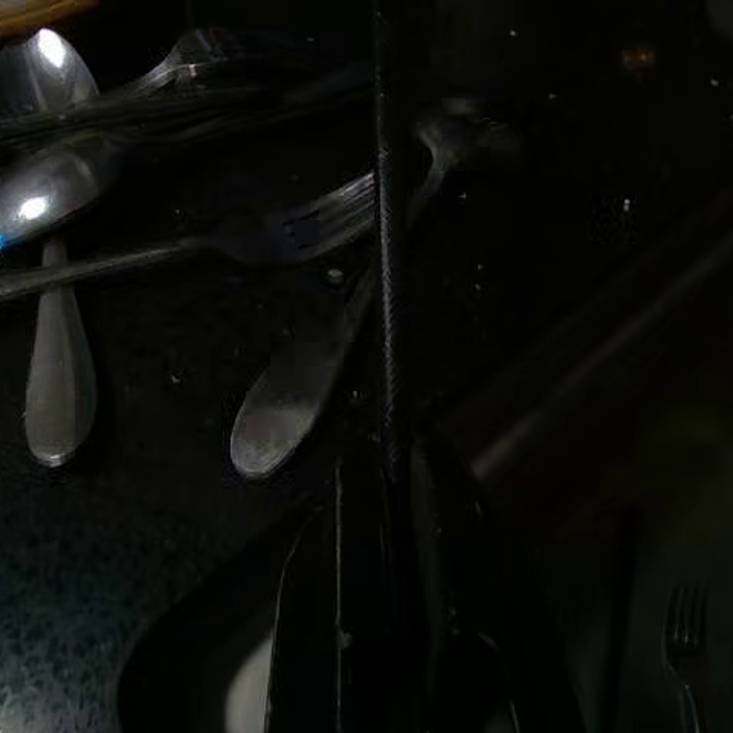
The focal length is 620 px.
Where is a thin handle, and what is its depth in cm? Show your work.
Location: (60, 397)
Edge pixels: (29, 374), (94, 378)
Size in the image = √((94 - 29)² + (378 - 374)²) = 65 px
Physical size ≈ 1.7 cm
Depth = focal length · physical size / size in the image = 620 · 1.7 / 65 = 16.2 cm
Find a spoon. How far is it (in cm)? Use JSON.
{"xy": [284, 405], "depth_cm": 16.4}
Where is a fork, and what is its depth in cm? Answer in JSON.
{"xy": [293, 235], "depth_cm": 20.0}
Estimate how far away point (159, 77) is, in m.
0.23
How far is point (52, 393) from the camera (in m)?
0.16
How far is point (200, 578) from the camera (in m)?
0.14
